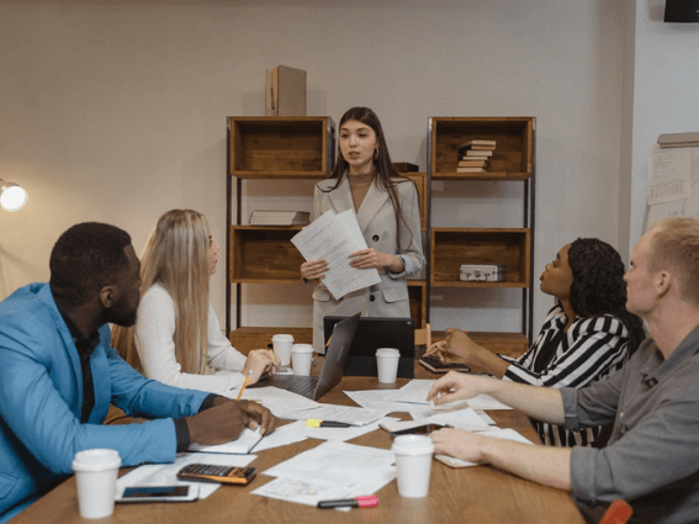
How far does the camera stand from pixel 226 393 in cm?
186

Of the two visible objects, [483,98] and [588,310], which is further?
[483,98]

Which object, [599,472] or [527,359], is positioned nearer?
[599,472]

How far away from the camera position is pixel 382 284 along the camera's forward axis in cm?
297

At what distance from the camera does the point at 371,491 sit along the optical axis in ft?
3.71

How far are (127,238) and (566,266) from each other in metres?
1.35

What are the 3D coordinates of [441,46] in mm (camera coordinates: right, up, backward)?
(588, 1372, -4430)

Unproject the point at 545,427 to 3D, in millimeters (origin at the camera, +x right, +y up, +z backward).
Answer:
(555, -468, -1974)

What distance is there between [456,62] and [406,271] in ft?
6.59

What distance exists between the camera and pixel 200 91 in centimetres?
455

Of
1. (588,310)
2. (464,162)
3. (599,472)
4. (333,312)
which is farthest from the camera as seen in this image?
(464,162)

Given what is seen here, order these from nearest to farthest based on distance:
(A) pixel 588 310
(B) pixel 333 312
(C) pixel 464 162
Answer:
1. (A) pixel 588 310
2. (B) pixel 333 312
3. (C) pixel 464 162

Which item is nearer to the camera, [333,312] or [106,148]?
[333,312]

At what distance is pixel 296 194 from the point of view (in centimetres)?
453

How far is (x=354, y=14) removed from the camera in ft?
14.6

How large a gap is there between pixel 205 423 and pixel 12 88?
4.09 meters

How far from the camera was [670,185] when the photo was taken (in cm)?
374

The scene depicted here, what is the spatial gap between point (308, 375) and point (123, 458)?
3.16ft

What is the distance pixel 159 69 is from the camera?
455 centimetres

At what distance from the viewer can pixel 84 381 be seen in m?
1.54

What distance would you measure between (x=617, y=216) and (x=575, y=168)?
397mm

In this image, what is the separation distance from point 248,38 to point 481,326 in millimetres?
2380

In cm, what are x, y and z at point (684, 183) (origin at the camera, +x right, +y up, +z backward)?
(175, 41, -364)
